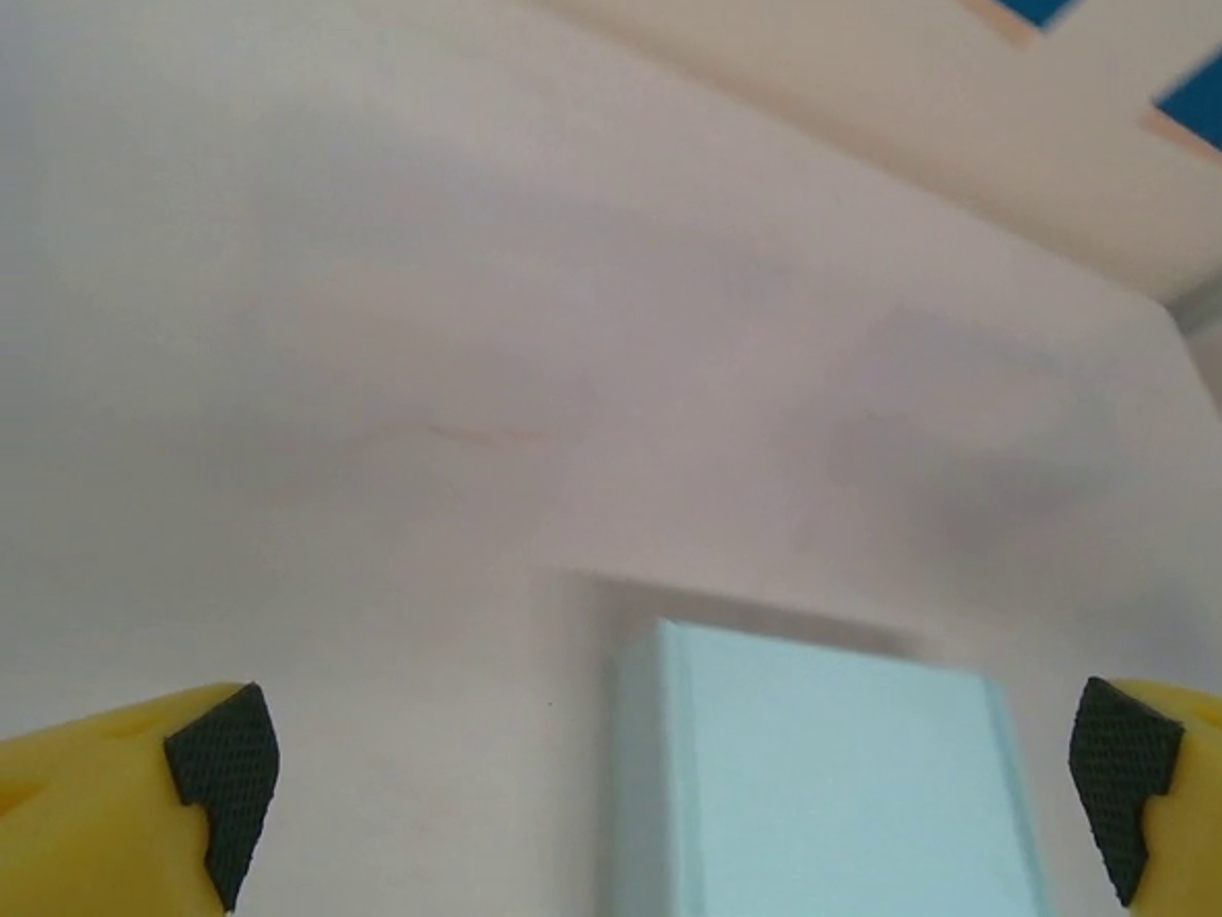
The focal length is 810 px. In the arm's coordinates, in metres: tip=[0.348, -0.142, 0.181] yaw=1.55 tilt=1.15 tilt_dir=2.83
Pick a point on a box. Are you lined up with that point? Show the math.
Box: pixel (825, 782)
Going straight down, the gripper lands at: (329, 875)
Error right in the image ≈ 0.136 m
Error up in the image ≈ 0.030 m
Image right, in the arm's axes = (cos(yaw), sin(yaw)) = (cos(1.55), sin(1.55)) = (0.021, 1.000)
Image up, in the arm's axes = (-sin(yaw), cos(yaw)) = (-1.000, 0.021)
Move = error right × image right + error up × image up = 0.136 × (0.021, 1.000) + 0.030 × (-1.000, 0.021) = (-0.027, 0.137) m
Target = tip + move = (0.348, -0.142) + (-0.027, 0.137) = (0.321, -0.005) m
Length of the move = √((-0.027)² + 0.137²) = 0.140 m
Lined up (within 0.02 m)? 0.140 ≥ 0.02, so no
